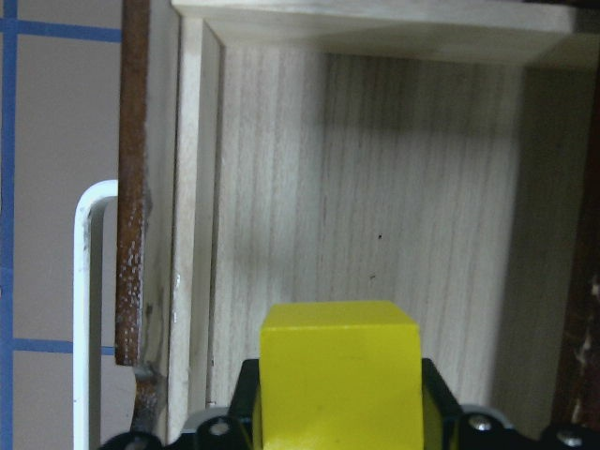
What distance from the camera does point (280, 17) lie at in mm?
167

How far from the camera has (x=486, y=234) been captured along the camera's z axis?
223 millimetres

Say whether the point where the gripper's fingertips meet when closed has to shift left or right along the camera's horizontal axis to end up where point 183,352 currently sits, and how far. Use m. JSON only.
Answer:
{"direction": "left", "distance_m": 0.063}

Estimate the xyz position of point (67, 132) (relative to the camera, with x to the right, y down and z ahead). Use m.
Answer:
(-0.177, -0.071, 0.326)

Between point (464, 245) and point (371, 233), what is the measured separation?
0.048 m

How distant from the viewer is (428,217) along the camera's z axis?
221 millimetres

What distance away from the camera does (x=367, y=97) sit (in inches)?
8.41

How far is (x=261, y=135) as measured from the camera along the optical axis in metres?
0.214

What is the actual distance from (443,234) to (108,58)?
0.271 m

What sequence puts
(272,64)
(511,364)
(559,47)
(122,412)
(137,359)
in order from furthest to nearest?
(122,412) → (511,364) → (272,64) → (559,47) → (137,359)

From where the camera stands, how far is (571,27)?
6.35 inches

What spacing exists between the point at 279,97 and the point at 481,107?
0.100 metres

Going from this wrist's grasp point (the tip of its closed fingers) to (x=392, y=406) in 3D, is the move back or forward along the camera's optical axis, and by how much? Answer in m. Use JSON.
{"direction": "back", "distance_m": 0.028}

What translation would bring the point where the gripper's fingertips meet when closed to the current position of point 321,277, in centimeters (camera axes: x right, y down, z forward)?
(-0.3, -3.2, 6.3)

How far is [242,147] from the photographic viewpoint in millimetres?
214

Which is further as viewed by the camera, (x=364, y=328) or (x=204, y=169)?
(x=204, y=169)

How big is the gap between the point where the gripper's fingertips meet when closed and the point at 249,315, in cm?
7.6

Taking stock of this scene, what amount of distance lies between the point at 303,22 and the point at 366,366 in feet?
0.426

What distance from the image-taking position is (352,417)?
13.3cm

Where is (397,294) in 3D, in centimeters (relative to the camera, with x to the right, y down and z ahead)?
(4.9, 3.5, 22.5)

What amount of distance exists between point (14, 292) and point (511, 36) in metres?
0.371

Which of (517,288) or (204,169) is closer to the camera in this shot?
(204,169)

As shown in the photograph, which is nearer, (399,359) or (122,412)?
(399,359)

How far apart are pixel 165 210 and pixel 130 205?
21 mm

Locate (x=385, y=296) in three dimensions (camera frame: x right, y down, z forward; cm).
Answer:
(4.3, 3.6, 22.5)

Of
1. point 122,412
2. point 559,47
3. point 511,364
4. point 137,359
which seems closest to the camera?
point 137,359

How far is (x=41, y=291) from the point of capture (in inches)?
13.33
